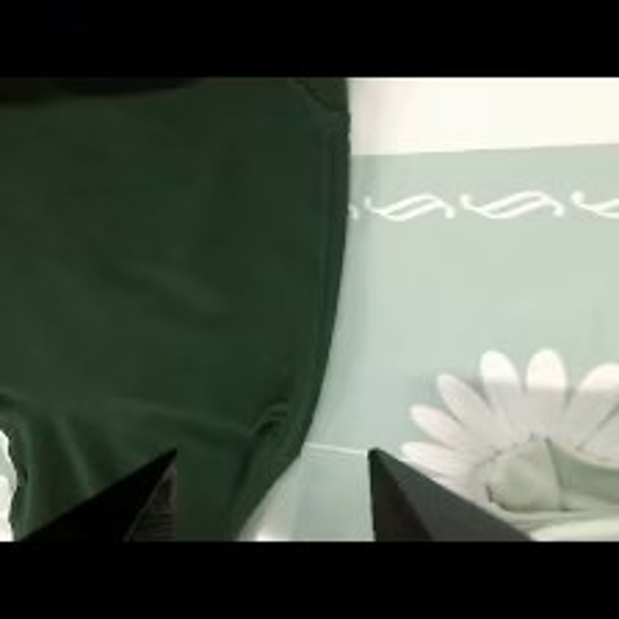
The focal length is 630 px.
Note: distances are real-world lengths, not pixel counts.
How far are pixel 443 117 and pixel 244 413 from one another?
17.4 centimetres

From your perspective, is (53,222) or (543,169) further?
(53,222)

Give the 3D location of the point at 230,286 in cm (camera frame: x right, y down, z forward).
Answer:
(-1.8, -2.7, 29.7)

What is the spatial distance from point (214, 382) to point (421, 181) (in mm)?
150

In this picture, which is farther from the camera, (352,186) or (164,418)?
(164,418)

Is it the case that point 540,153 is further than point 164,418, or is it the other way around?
point 164,418

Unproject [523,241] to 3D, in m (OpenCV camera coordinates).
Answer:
(0.094, -0.038, 0.234)

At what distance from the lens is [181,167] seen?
10.87 inches

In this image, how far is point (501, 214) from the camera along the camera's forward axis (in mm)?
232

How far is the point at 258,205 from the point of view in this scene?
0.270 metres

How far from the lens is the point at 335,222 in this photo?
0.259 meters

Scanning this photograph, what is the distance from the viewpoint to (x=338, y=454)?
32.0 centimetres

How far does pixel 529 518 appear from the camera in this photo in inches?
10.57

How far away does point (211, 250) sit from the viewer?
0.957 ft

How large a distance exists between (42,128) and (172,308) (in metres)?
0.103

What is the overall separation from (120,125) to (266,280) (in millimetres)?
93

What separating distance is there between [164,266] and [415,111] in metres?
0.139

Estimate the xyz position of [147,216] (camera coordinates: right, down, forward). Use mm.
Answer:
(-57, -60, 297)

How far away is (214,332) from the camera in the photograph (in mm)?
315

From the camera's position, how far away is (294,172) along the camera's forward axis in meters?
0.255

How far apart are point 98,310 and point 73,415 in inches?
3.30
